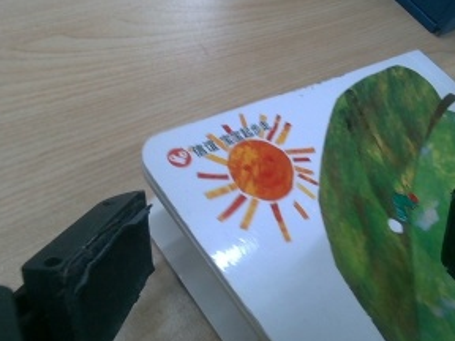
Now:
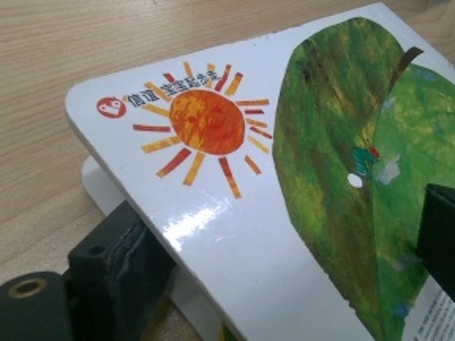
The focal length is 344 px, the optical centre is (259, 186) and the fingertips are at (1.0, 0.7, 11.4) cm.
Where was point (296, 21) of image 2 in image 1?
[336, 70]
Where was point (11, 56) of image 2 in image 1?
[88, 106]
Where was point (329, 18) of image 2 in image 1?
[368, 67]
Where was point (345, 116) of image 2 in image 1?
[385, 162]
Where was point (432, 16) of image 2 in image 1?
out of view
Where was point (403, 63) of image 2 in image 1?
[440, 110]
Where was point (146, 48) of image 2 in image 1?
[198, 96]
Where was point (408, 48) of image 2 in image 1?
[444, 95]
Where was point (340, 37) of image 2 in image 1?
[379, 85]
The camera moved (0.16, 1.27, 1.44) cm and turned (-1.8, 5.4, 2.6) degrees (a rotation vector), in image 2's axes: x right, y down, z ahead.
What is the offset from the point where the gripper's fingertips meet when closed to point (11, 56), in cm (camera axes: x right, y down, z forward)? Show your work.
Match in image 1: (88, 106)
Lens distortion: small
Corrected for the turn = (88, 106) rotated by (1.8, -5.4, -2.6) degrees = (40, 99)
Parallax in y = 99 - 56 = 43 px
Pixels from centre = 99 - 186 = -87 px
Depth = (focal length · move down - pixels from centre · move ahead) / parallax = (344 · 1.27 - (-87) · 1.44) / 43 = (436.88 - (-125.28)) / 43 = 562.16 / 43 = 13.1 cm
Right of the camera ≈ -9.6 cm
Down from the camera ≈ -5.0 cm
From the fingertips = (right, down, depth) - fingertips = (-9.6, -5.0, 13.1) - (1.0, 0.7, 11.4) = (-10.6, -5.7, 1.7) cm
Would closing now pinch that exact spot? no
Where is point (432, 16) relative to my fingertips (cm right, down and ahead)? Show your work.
Match in image 1: out of view, so can't triangulate
Estimated depth ≈ 23.3 cm
Right of the camera ≈ 11.8 cm
Down from the camera ≈ -11.7 cm
From the fingertips = (right, down, depth) - fingertips = (11.8, -11.7, 23.3) - (1.0, 0.7, 11.4) = (10.8, -12.4, 11.9) cm
Would closing now pinch that exact spot? no
